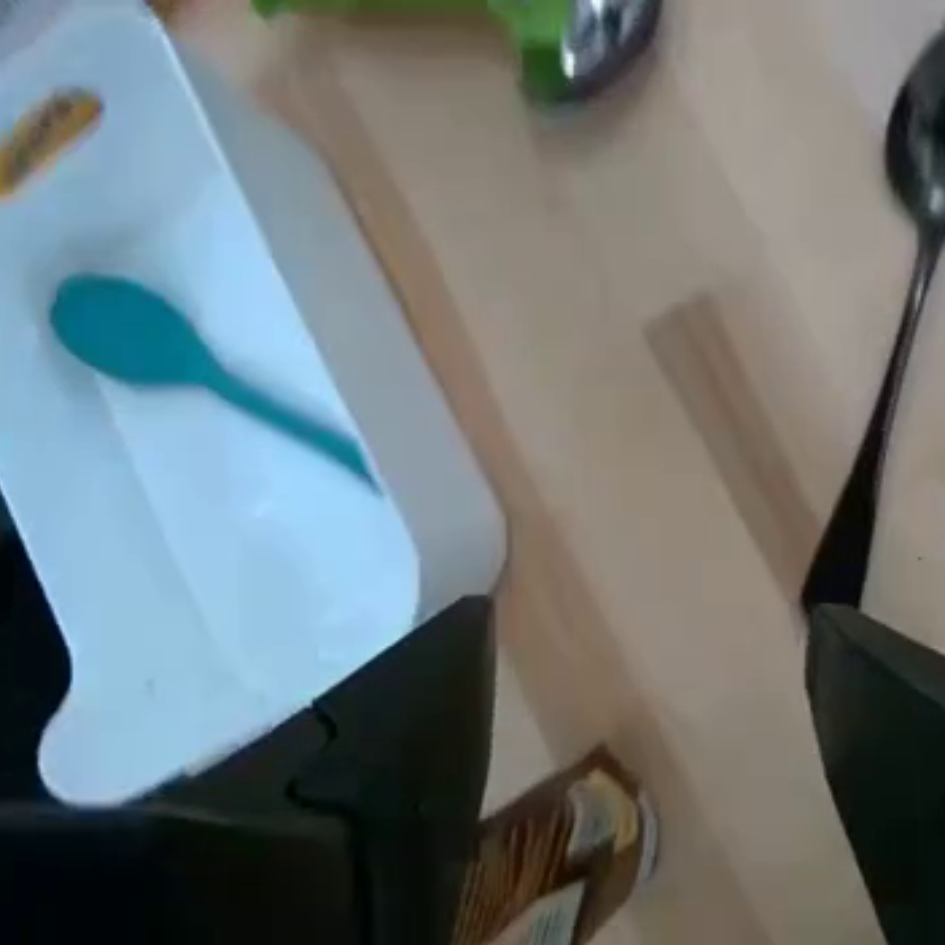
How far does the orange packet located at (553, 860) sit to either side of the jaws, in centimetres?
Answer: Left: 1.6 centimetres.
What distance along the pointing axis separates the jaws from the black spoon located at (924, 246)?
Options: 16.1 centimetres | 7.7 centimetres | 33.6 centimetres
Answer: 16.1 centimetres
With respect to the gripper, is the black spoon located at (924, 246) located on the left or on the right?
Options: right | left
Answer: right
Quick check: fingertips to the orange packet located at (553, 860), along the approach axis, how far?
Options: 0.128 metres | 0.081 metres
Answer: 0.081 metres
